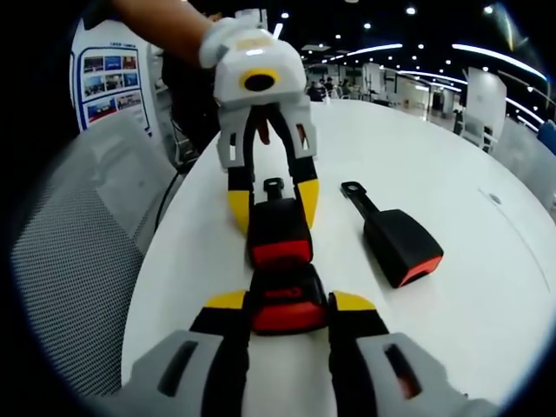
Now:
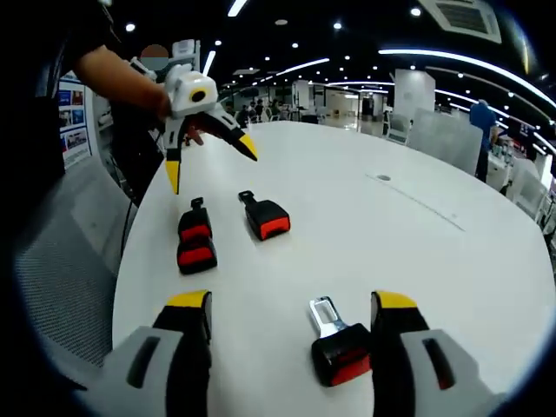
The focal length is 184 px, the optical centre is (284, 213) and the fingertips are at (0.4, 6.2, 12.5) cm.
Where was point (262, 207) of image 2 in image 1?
[403, 228]
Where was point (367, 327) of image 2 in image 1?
out of view
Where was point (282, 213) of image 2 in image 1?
[436, 248]
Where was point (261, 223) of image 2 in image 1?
[414, 265]
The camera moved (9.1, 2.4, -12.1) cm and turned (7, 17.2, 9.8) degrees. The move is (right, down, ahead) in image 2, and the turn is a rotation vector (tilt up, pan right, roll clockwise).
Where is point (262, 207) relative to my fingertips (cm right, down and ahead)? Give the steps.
Same point in image 1: (403, 228)
Lens distortion: too large to triangulate
Depth ~ 27.8 cm
Right of the camera = (x - centre x) * depth / focal length = (262 - 284) * 27.8 / 184 = -3.3 cm
Down from the camera = (y - centre y) * depth / focal length = (207 - 213) * 27.8 / 184 = -0.9 cm
Offset = (right, down, depth) - fingertips = (-3.3, -0.9, 27.8) - (0.4, 6.2, 12.5) = (-3.7, -7.1, 15.3) cm
Between the fingers? no
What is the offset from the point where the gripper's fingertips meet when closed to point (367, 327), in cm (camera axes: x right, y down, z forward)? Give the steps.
Same point in image 1: out of view, so can't triangulate
Depth ~ 14.2 cm
Right of the camera ~ 8.2 cm
Down from the camera ~ 11.2 cm
Offset = (right, down, depth) - fingertips = (8.2, 11.2, 14.2) - (0.4, 6.2, 12.5) = (7.8, 5.0, 1.7) cm
Between the fingers? no
